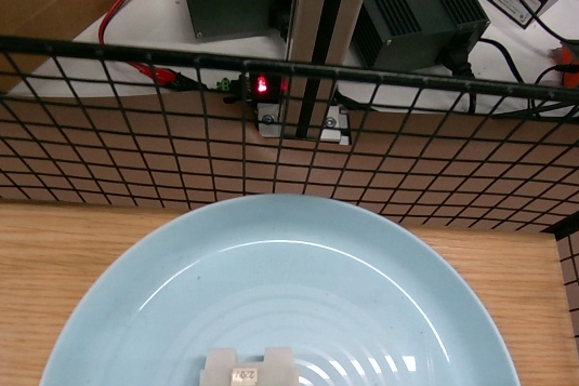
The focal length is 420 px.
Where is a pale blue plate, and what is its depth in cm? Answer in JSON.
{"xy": [404, 354], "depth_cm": 18.7}
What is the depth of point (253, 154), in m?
0.396
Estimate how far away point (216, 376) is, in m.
0.158
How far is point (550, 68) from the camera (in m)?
0.439
